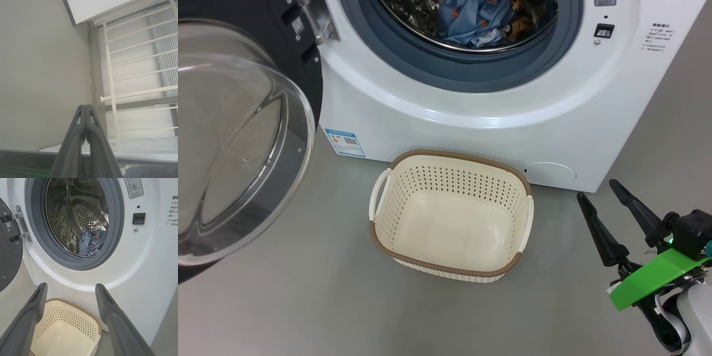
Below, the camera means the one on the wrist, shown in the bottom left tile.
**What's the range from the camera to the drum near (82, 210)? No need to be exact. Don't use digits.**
Sixty-one centimetres.

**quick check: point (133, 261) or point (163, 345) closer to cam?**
Point (133, 261).

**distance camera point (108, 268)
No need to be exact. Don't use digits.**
Thirty-five centimetres.

